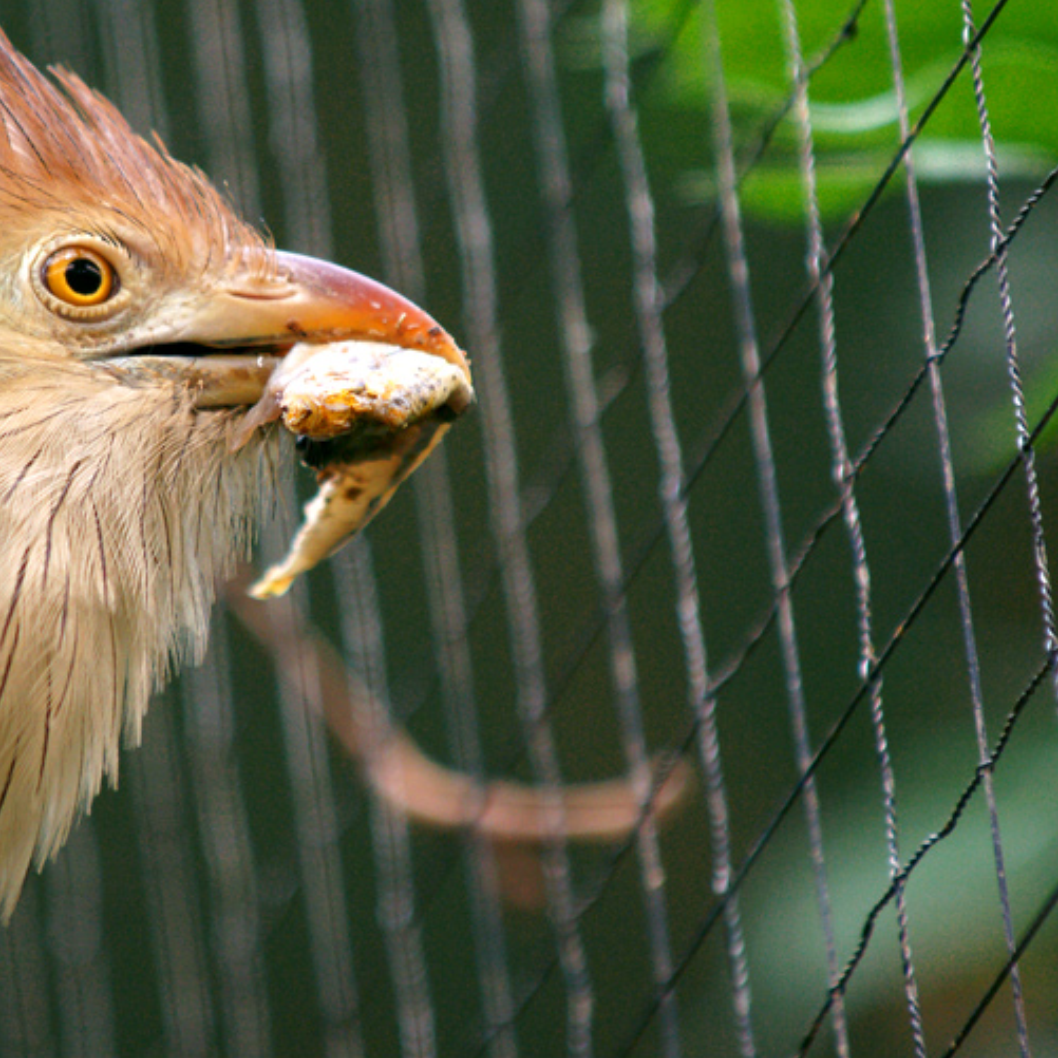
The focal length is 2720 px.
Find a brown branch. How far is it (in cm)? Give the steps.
Pixel: (429, 776)
Endpoints: (227, 602), (628, 835)
Apparent span = sqrt((628 - 227)^2 + (835 - 602)^2) = 464 px
Actual span ≈ 6.8 cm
Distance from the camera = focal length * actual span / apparent span = 2720 * 6.8 / 464 = 39.9 cm
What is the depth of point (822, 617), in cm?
48.2
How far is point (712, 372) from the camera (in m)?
0.499
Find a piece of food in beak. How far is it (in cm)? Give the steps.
Pixel: (355, 433)
Endpoints: (265, 598), (406, 347)
Apparent span = sqrt((406 - 265)^2 + (598 - 347)^2) = 288 px
Actual span ≈ 2.6 cm
Distance from the camera = focal length * actual span / apparent span = 2720 * 2.6 / 288 = 24.6 cm
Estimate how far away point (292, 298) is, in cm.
25.3
